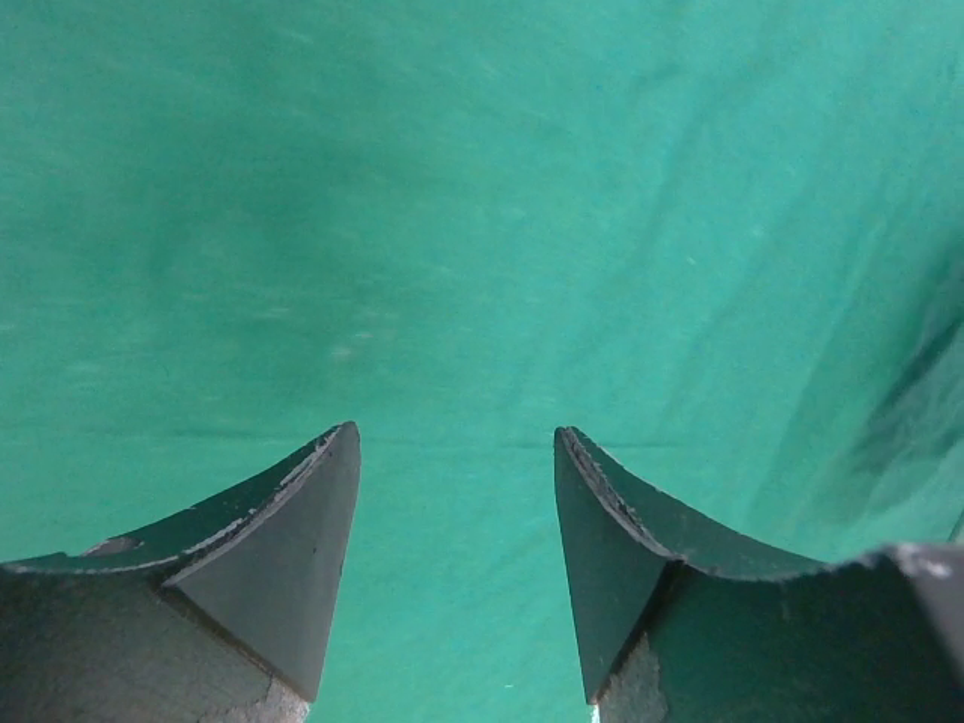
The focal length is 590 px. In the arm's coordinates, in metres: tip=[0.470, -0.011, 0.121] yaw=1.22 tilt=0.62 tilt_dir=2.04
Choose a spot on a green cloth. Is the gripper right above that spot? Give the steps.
Green cloth: at (457, 226)
Going straight down, the gripper lands at: (355, 311)
Error right in the image ≈ 0.044 m
Error up in the image ≈ 0.029 m
Image right, in the arm's axes = (cos(yaw), sin(yaw)) = (cos(1.22), sin(1.22)) = (0.344, 0.939)
Image up, in the arm's axes = (-sin(yaw), cos(yaw)) = (-0.939, 0.344)
Move = error right * image right + error up * image up = 0.044 * (0.344, 0.939) + 0.029 * (-0.939, 0.344) = (-0.012, 0.051) m
Target = tip + move = (0.470, -0.011) + (-0.012, 0.051) = (0.458, 0.040) m
Distance to move = sqrt((-0.012)^2 + 0.051^2) = 0.052 m
Lined up (within 0.02 m)? 0.052 >= 0.02, so no
